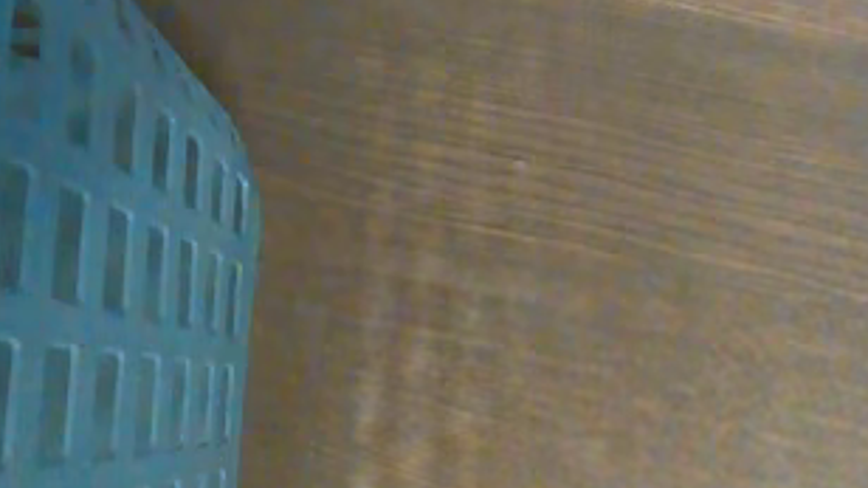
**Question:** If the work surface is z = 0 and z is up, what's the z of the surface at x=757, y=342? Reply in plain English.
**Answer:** Its height is 0 mm.

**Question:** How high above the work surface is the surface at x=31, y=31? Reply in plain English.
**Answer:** It's 190 mm up.

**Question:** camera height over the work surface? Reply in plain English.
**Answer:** The camera is at 364 mm.

